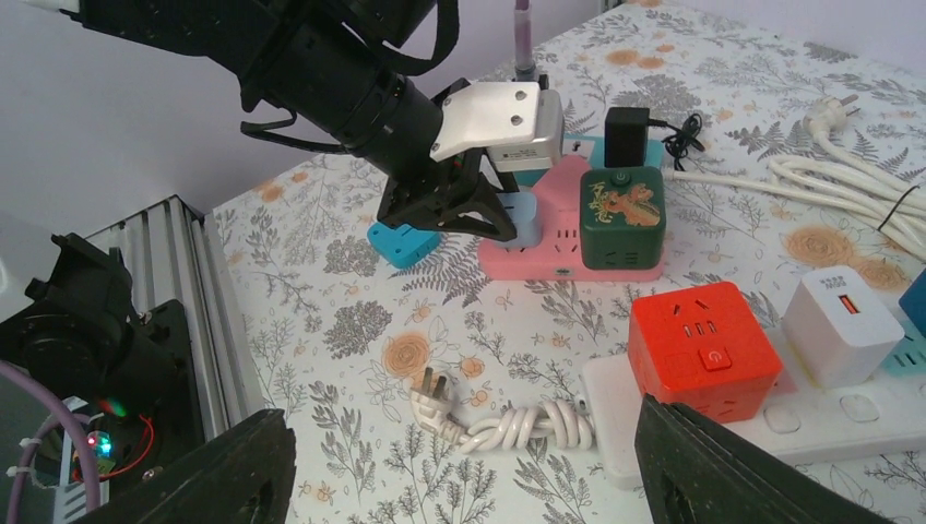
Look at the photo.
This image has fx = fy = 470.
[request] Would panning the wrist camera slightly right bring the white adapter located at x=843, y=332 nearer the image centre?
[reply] yes
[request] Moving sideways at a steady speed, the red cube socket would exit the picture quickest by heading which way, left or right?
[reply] right
